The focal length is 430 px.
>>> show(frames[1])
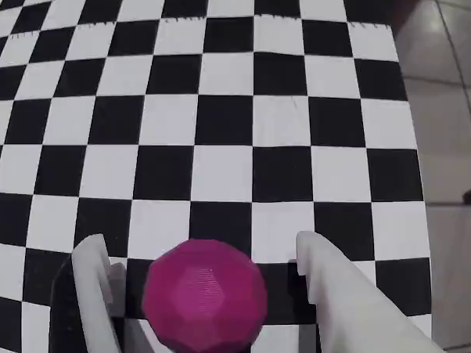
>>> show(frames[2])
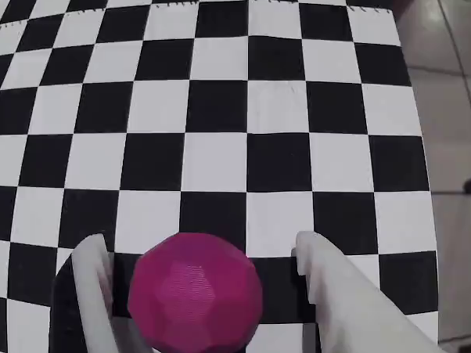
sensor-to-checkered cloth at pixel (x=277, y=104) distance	14.2 cm.
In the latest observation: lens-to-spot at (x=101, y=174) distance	13.3 cm.
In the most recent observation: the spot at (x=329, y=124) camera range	13.9 cm.
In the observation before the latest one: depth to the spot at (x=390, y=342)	6.8 cm.
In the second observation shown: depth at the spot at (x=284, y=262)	12.3 cm.
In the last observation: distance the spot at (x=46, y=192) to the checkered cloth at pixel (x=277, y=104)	8.4 cm.
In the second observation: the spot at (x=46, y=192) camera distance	13.1 cm.
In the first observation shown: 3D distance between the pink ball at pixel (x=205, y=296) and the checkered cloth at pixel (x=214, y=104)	7.8 cm.
